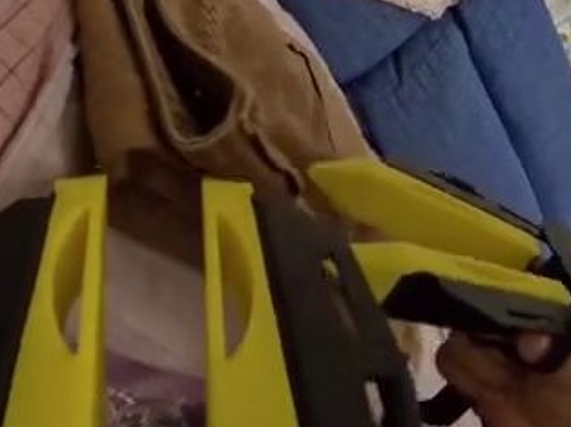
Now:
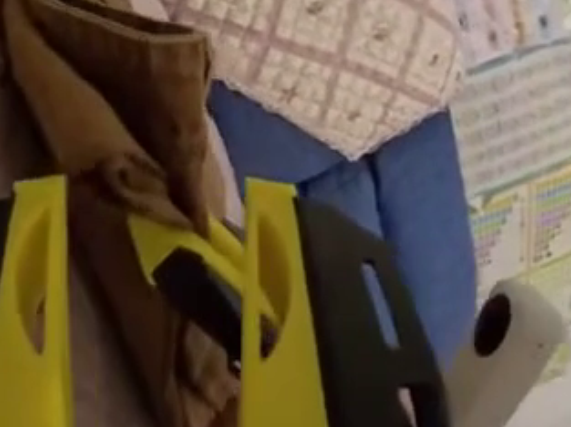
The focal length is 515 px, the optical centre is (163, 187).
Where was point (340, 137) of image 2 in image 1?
out of view
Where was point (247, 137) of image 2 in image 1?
[329, 24]
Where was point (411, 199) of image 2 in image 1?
[503, 42]
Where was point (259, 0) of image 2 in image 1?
out of view
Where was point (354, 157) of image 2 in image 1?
[438, 14]
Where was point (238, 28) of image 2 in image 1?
out of view
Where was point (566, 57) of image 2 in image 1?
out of view
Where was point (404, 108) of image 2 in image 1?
out of view
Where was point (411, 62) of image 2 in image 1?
out of view
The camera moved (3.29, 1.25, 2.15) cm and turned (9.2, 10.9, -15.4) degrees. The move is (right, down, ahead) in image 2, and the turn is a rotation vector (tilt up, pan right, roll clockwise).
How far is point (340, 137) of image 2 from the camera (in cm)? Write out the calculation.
Match in image 1: out of view, so can't triangulate
Depth by eye ≈ 174.3 cm
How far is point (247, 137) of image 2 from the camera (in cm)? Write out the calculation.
Match in image 1: (329, 24)
Lens distortion: too large to triangulate
Depth by eye ≈ 164.3 cm
